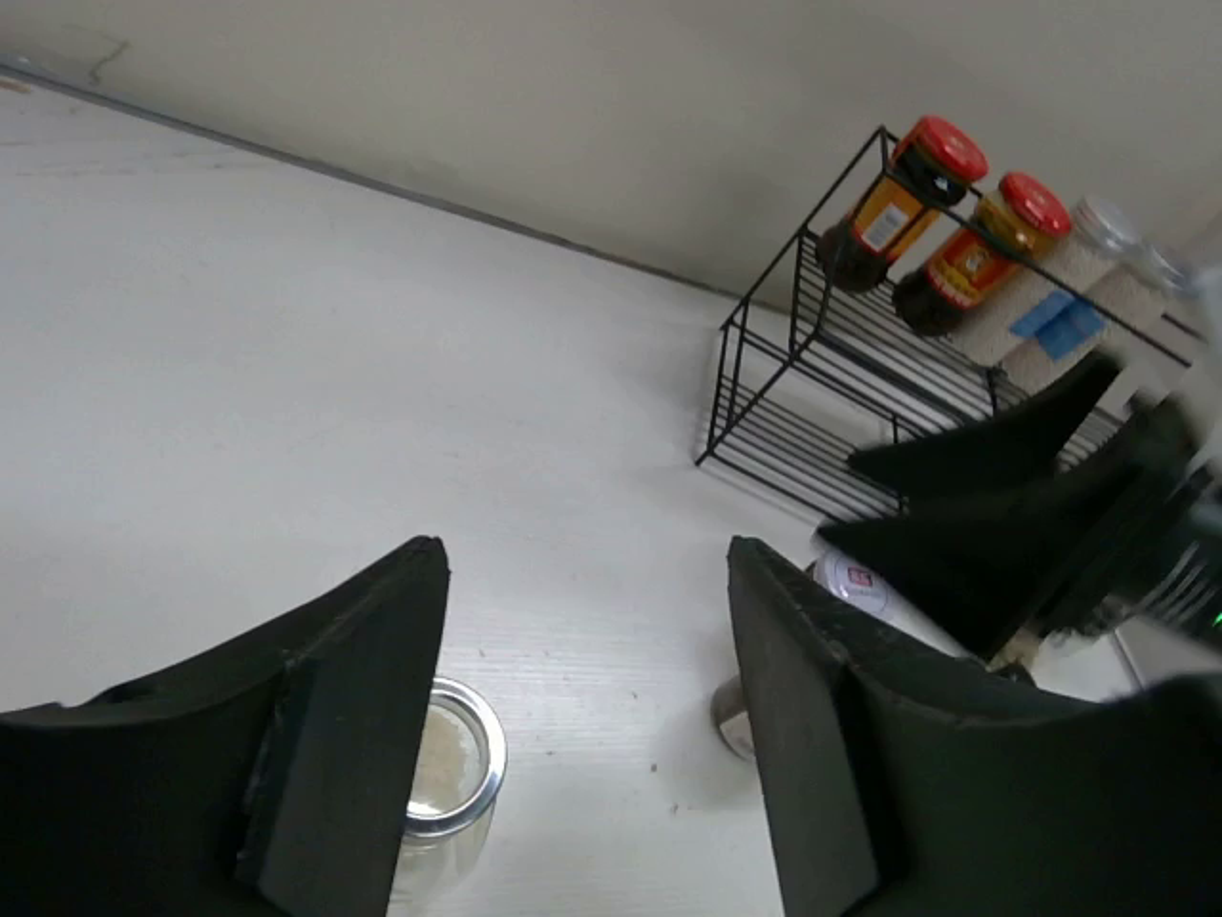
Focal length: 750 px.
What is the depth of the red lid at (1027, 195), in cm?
57.1
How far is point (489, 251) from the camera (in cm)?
68.0
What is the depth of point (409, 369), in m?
0.56
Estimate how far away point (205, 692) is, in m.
0.07
